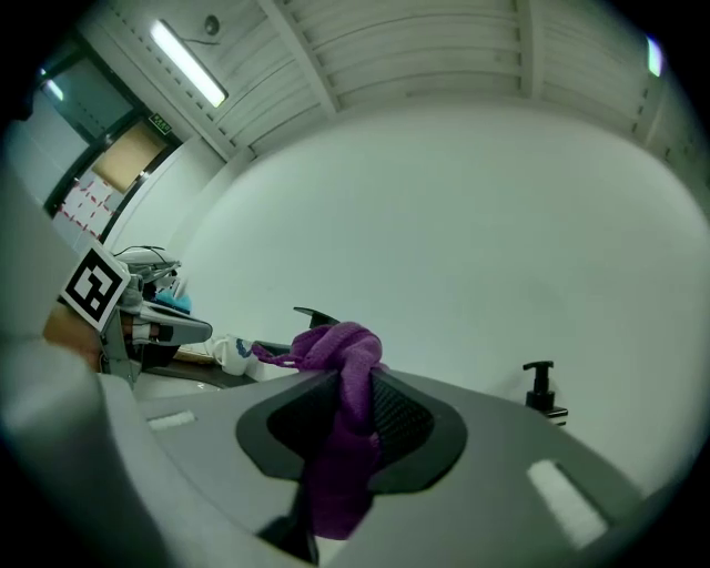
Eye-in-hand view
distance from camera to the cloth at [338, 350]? 10.6 centimetres
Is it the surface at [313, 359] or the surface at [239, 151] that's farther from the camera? The surface at [239, 151]
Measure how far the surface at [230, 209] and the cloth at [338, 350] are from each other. 149.3 centimetres
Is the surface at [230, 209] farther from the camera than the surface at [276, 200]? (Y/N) Y
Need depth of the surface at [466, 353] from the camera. 22.4 centimetres
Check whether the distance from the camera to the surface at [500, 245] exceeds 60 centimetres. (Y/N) N
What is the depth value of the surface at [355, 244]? 40.6 centimetres
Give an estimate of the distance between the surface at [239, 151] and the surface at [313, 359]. 294.1 centimetres
